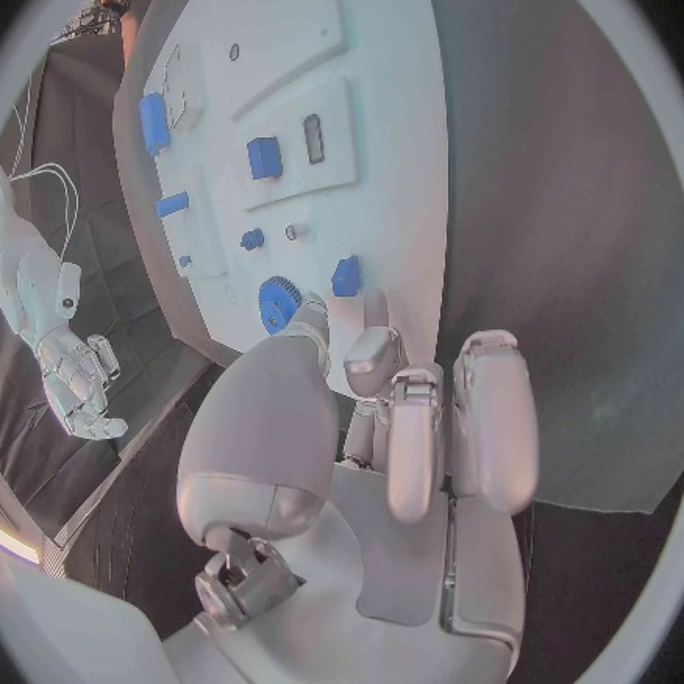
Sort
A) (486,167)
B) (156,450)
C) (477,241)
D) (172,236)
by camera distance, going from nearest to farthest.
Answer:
(486,167) → (477,241) → (172,236) → (156,450)

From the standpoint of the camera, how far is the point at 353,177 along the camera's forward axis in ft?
0.354

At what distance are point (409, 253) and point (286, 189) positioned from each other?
3.65 inches

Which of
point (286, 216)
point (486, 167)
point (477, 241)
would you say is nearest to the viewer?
point (486, 167)

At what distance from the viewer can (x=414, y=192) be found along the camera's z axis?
103 mm

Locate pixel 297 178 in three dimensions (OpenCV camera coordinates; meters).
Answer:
(-0.030, -0.089, 0.125)

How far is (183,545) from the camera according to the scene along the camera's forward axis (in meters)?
0.451

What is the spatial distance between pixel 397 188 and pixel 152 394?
4.749 feet

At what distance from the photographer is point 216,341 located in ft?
1.201

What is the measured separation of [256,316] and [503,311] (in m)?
0.243

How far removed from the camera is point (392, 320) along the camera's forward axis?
0.491ft

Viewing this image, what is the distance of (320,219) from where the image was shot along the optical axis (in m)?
0.139

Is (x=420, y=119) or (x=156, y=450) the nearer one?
(x=420, y=119)

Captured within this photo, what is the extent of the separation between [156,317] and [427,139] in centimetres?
132.8

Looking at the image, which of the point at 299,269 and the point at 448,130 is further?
the point at 299,269

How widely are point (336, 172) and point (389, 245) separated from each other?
49mm

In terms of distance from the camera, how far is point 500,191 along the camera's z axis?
82 mm

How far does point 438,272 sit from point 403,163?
2.14 inches

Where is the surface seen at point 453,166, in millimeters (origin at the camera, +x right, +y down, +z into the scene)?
(60, -75, 89)

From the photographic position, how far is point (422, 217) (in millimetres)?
107

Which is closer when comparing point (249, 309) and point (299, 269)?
point (299, 269)

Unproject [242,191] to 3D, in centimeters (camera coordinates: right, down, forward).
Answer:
(-8.6, -10.6, 15.5)

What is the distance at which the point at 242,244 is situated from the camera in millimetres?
166
